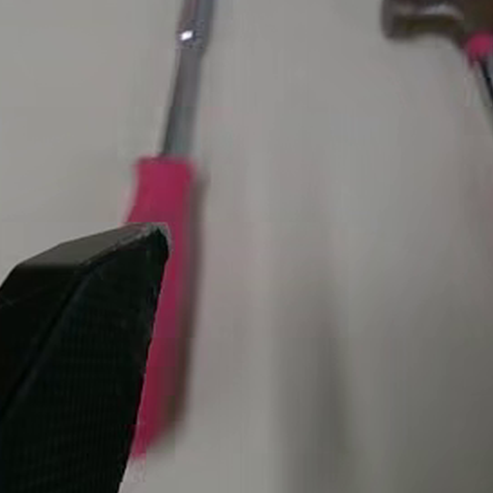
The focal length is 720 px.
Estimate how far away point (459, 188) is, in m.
0.245
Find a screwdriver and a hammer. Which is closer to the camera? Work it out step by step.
Screwdriver: at (161, 201), depth ≈ 21.7 cm
Hammer: at (463, 13), depth ≈ 27.7 cm
Depths: 21.7 < 27.7
Closer: screwdriver
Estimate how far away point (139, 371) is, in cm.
9.0
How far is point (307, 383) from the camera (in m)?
0.204
